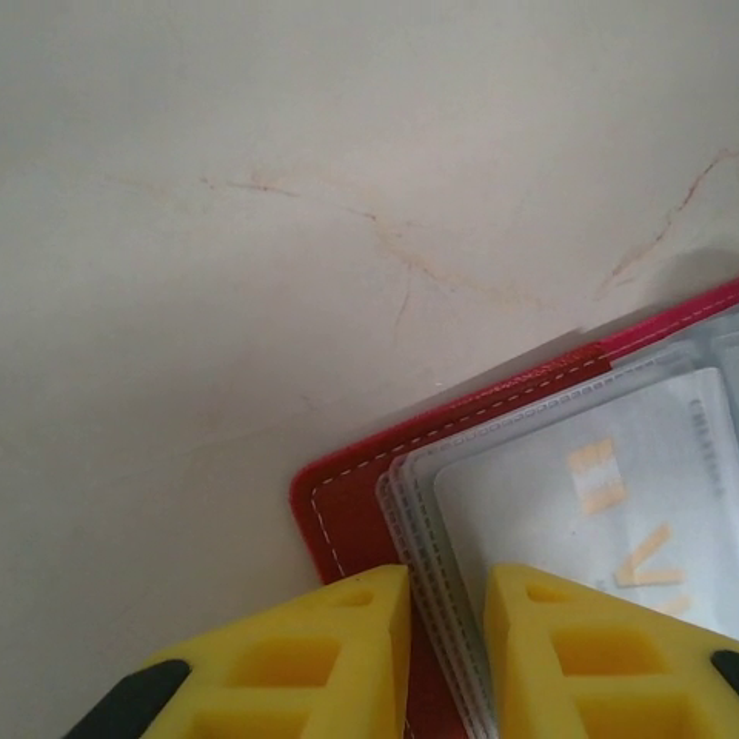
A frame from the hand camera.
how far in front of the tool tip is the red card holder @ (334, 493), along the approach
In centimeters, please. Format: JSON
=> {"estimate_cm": 0.7}
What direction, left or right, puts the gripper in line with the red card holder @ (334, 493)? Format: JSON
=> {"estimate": "left"}
